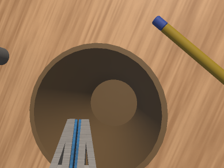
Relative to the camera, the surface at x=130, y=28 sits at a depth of 21 cm.
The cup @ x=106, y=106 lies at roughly 21 cm from the camera.
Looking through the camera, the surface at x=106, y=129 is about 19 cm away.
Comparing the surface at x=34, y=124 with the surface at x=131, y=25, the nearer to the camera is the surface at x=34, y=124.
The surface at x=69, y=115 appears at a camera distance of 16 cm.
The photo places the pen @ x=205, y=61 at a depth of 19 cm.
